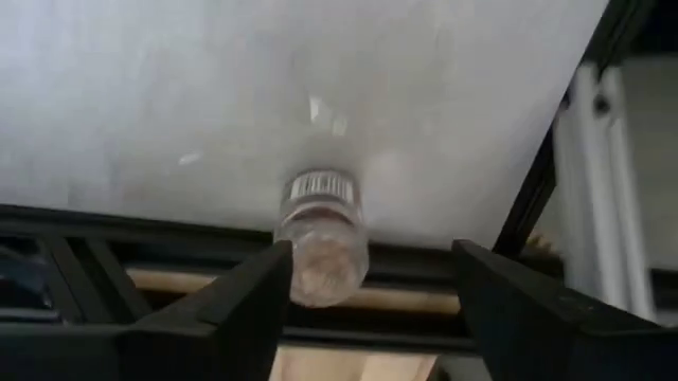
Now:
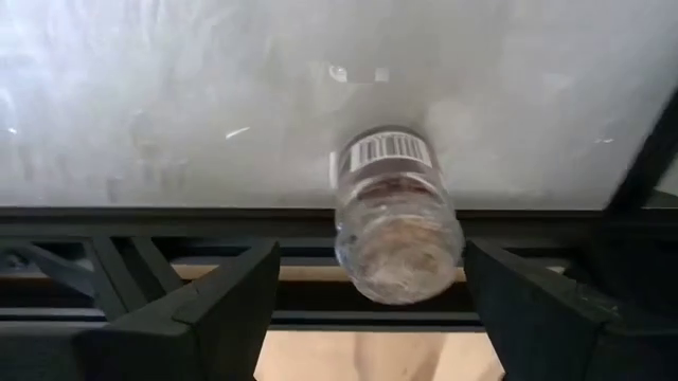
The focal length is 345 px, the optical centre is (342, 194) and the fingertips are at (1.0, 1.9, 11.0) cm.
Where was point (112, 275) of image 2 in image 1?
[66, 274]
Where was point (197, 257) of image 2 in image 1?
[149, 263]
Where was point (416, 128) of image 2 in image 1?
[350, 173]
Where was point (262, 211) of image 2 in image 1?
[210, 227]
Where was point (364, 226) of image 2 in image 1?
[296, 241]
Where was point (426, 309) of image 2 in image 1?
[348, 328]
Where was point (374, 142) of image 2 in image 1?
[312, 178]
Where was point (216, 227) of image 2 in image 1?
[168, 237]
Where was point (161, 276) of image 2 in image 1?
[115, 278]
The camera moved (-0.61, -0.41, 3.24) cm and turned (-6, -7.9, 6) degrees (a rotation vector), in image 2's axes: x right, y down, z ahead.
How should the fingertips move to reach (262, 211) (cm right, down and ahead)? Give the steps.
Same point in image 1: (210, 227)
Lens distortion: small
Corrected for the turn = (210, 227) rotated by (6, 7.9, -6) degrees = (265, 201)
Parallax in y = 201 − 211 = -10 px
Pixels from centre = 201 − 194 = 7 px
Depth = (focal length × move down − pixels from centre × move ahead) ÷ parallax = (345 × (-0.41) − 7 × 3.24) ÷ (-10) = (-141.45 − 22.68) ÷ (-10) = -164.13 ÷ (-10) = 16.4 cm
Right of the camera = (x − centre x) × depth ÷ focal length = (262 − 342) × 16.4 ÷ 345 = -3.8 cm
Down from the camera = (y − centre y) × depth ÷ focal length = (211 − 194) × 16.4 ÷ 345 = 0.8 cm
From the fingertips = (right, down, depth) − fingertips = (-3.8, 0.8, 16.4) − (1.0, 1.9, 11.0) = (-4.8, -1.1, 5.4) cm
Would closing now pinch that exact spot? no
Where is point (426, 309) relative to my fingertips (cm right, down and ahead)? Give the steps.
Same point in image 1: (348, 328)
Lens distortion: small
Corrected for the turn = (348, 328) rotated by (6, 7.9, -6) degrees = (407, 286)
Parallax in y = 286 − 309 = -23 px
Pixels from centre = 286 − 194 = 92 px
Depth = (focal length × move down − pixels from centre × move ahead) ÷ parallax = (345 × (-0.41) − 92 × 3.24) ÷ (-23) = (-141.45 − 298.08) ÷ (-23) = -439.53 ÷ (-23) = 19.1 cm
Right of the camera = (x − centre x) × depth ÷ focal length = (426 − 342) × 19.1 ÷ 345 = 4.7 cm
Down from the camera = (y − centre y) × depth ÷ focal length = (309 − 194) × 19.1 ÷ 345 = 6.4 cm
From the fingertips = (right, down, depth) − fingertips = (4.7, 6.4, 19.1) − (1.0, 1.9, 11.0) = (3.7, 4.5, 8.1) cm
Would closing now pinch that exact spot? no
